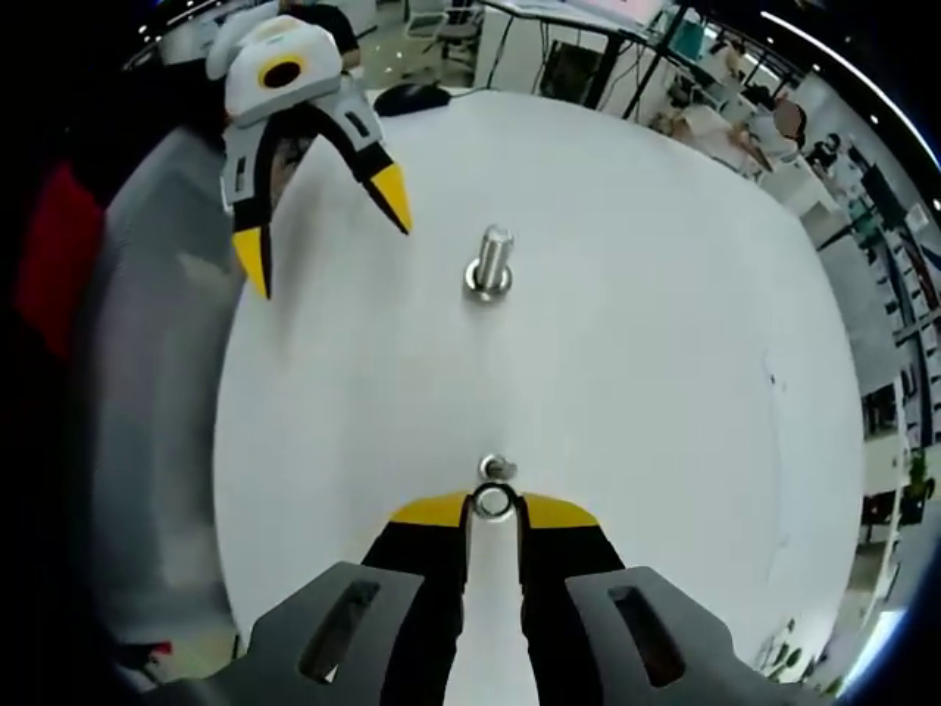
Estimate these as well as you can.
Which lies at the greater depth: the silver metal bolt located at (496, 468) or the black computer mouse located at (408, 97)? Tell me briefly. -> The black computer mouse, I'd say.
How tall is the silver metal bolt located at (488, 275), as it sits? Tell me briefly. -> It's 6.7cm tall.
